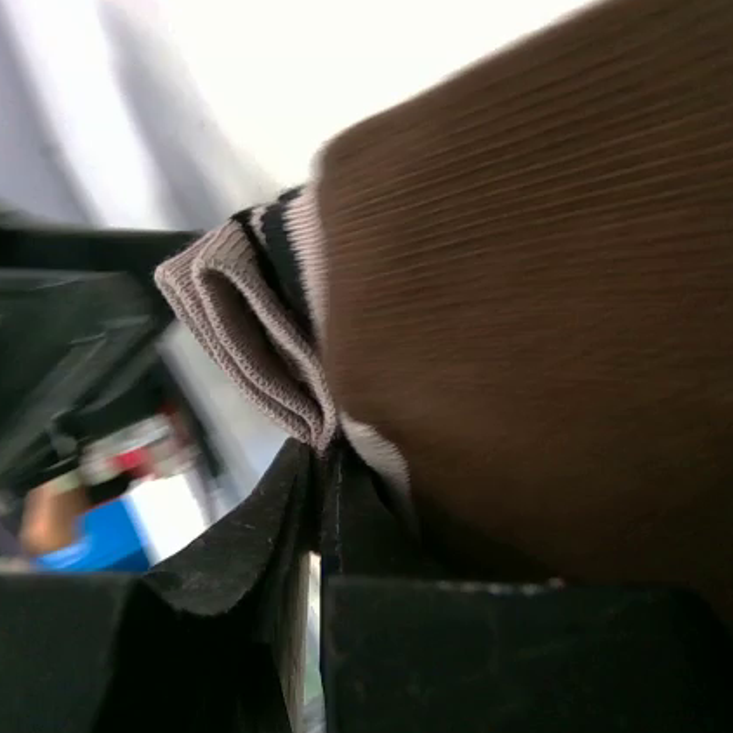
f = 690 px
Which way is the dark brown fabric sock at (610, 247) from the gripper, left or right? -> right
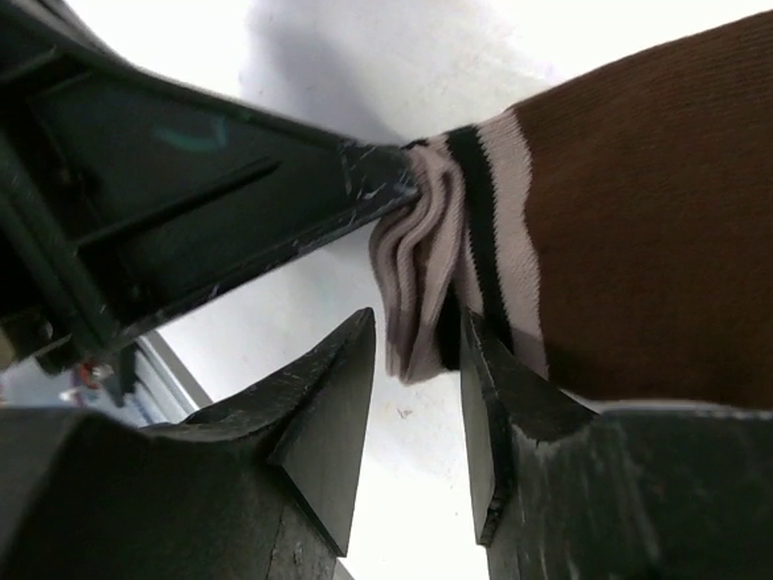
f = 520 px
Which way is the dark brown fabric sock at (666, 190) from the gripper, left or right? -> right
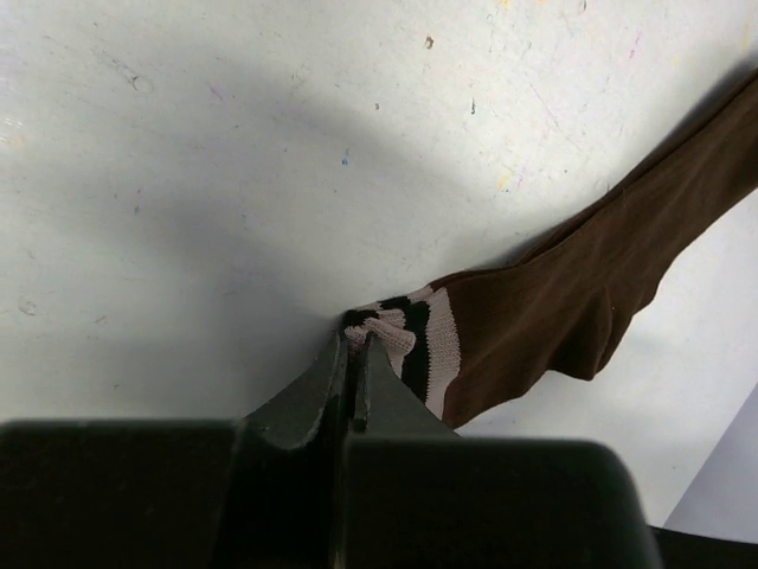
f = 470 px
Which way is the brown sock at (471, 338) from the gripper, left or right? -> right
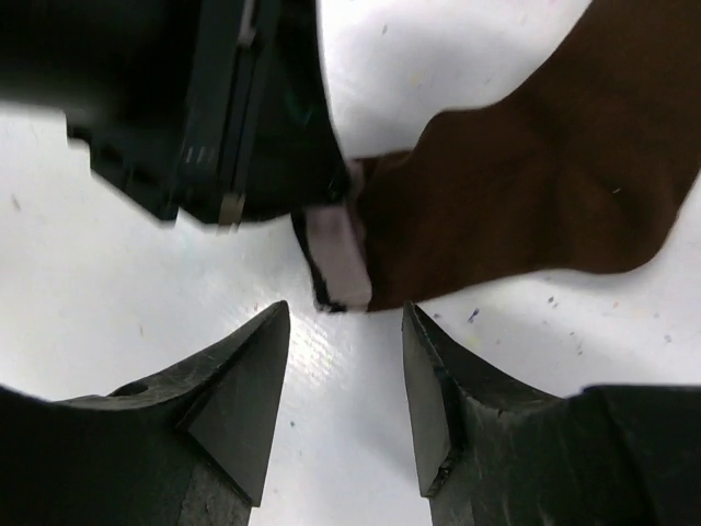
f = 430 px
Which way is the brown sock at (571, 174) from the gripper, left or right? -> right
